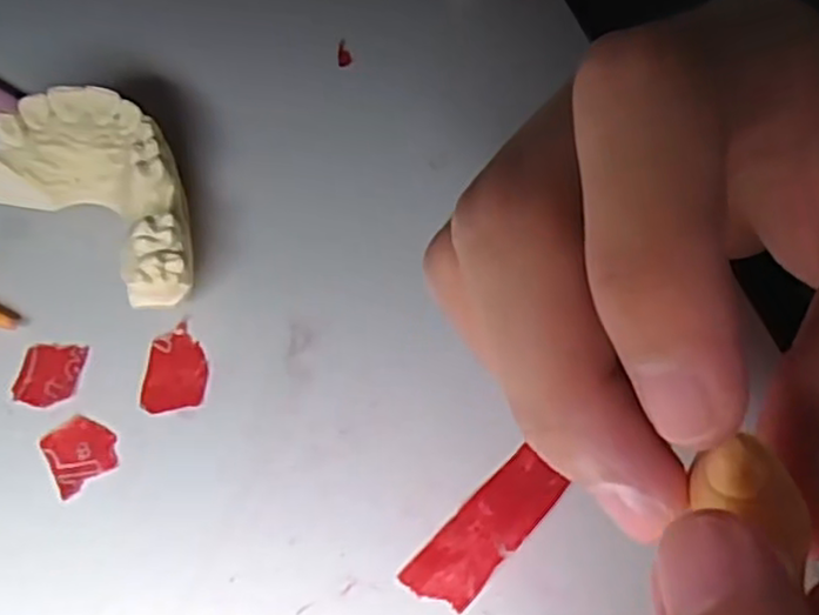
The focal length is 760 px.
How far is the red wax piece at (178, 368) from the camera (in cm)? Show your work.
Endpoints: (184, 322), (164, 414)
Real size ≈ 2.4 cm
Size in the image = √((184 − 164)² + (414 − 322)²) = 94 px
Distance = focal length × real size ÷ size in the image = 760 × 2.4 ÷ 94 = 19.4 cm
